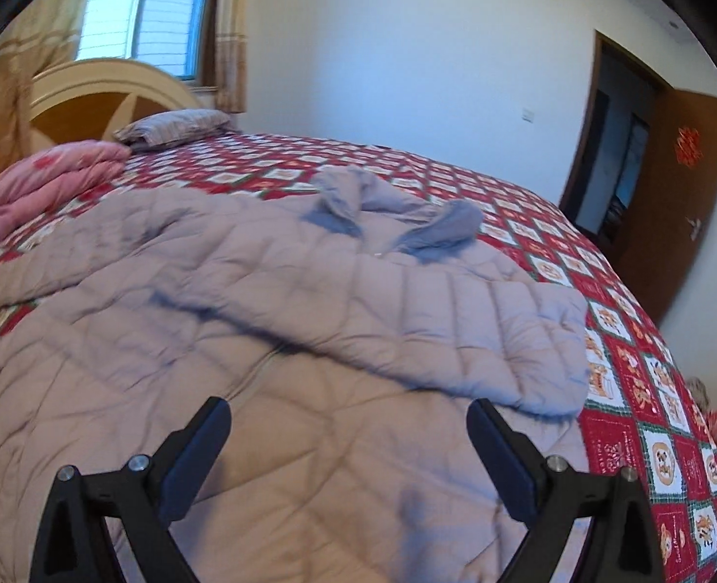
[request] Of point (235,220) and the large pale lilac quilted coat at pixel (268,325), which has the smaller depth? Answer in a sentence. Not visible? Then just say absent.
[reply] Of point (235,220) and the large pale lilac quilted coat at pixel (268,325), the lower depth value goes to the large pale lilac quilted coat at pixel (268,325).
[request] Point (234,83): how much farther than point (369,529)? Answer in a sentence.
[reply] The depth of point (234,83) exceeds that of point (369,529) by 139.1 cm.
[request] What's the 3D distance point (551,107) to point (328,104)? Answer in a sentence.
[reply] The straight-line distance between point (551,107) and point (328,104) is 164.9 cm.
